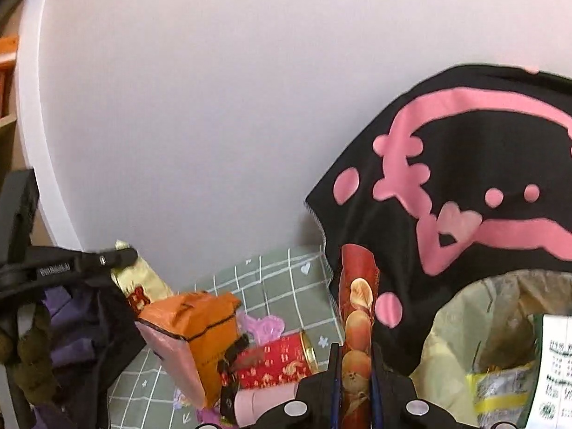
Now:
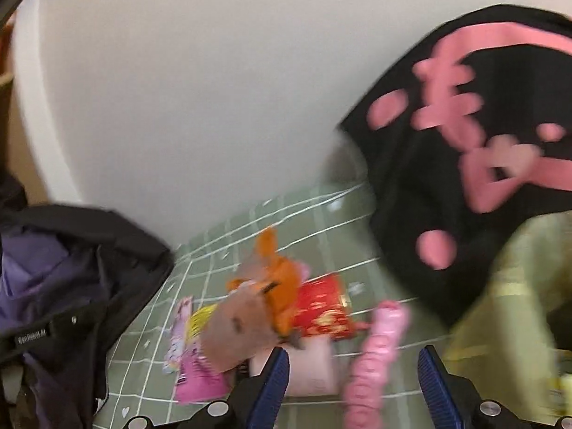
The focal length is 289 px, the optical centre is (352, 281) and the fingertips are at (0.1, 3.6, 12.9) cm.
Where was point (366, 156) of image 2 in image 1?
[325, 231]
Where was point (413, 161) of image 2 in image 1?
[367, 234]
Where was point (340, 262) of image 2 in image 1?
[308, 320]
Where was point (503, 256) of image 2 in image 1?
[437, 320]
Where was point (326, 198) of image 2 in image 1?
[301, 260]
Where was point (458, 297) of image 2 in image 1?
[410, 349]
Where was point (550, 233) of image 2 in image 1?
[484, 296]
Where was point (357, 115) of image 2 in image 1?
[320, 192]
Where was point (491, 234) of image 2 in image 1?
[441, 291]
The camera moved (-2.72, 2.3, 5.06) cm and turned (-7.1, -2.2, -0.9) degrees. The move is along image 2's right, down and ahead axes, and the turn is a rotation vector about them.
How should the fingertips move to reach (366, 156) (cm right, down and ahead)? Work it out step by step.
In image 1: (325, 231)
Lens distortion: too large to triangulate
Depth ≈ 26.4 cm
Right of the camera ≈ 1.3 cm
Down from the camera ≈ -12.3 cm
From the fingertips = (right, down, depth) − fingertips = (1.3, -12.3, 26.4) − (0.1, 3.6, 12.9) = (1.2, -15.9, 13.5) cm
Between the fingers? no
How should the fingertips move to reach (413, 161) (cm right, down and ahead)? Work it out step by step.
In image 1: (367, 234)
Lens distortion: too large to triangulate
Depth ≈ 26.6 cm
Right of the camera ≈ 6.1 cm
Down from the camera ≈ -11.9 cm
From the fingertips = (right, down, depth) − fingertips = (6.1, -11.9, 26.6) − (0.1, 3.6, 12.9) = (6.0, -15.5, 13.7) cm
Between the fingers? no
